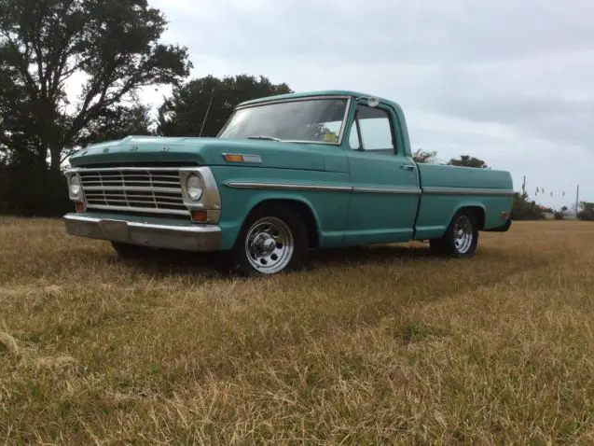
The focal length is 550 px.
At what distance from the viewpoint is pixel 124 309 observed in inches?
138

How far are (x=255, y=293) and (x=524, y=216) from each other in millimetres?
57234

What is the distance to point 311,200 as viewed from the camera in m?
5.25

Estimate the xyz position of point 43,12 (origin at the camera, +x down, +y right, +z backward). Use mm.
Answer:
(-9254, -11162, -24100)

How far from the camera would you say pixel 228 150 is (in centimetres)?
459

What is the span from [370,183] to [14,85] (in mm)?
23404

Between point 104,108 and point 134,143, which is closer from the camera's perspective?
point 134,143

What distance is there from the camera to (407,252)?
7892 mm

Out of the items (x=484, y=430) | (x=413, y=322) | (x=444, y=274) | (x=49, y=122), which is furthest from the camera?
(x=49, y=122)

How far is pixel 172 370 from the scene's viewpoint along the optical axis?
2427 mm

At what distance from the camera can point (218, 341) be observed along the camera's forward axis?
112 inches

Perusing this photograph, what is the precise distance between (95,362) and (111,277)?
210cm

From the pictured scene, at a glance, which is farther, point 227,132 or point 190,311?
point 227,132

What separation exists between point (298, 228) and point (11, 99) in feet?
77.9

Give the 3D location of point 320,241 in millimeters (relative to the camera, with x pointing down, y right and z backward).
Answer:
(180, 230, -5410)

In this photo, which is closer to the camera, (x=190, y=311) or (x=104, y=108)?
(x=190, y=311)

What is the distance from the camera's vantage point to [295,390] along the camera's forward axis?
220cm

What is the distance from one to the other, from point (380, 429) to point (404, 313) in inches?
70.6

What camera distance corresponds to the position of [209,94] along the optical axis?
30.6m

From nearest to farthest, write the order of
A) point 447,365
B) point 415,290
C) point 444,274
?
point 447,365 < point 415,290 < point 444,274

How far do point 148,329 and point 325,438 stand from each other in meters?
1.51

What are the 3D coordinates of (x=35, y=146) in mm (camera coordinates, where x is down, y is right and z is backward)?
(-3695, -12540, -26302)

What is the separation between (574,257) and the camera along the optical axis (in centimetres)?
805
